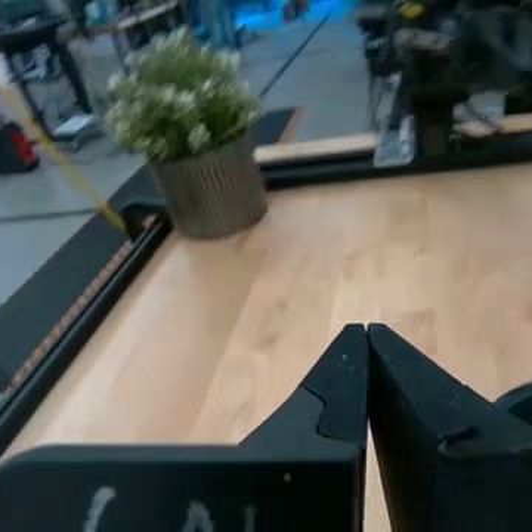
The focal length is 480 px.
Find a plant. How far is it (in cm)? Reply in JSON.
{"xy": [186, 105], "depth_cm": 49.8}
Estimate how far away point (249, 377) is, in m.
0.407
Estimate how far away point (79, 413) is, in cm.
40.9
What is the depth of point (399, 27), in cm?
40.1
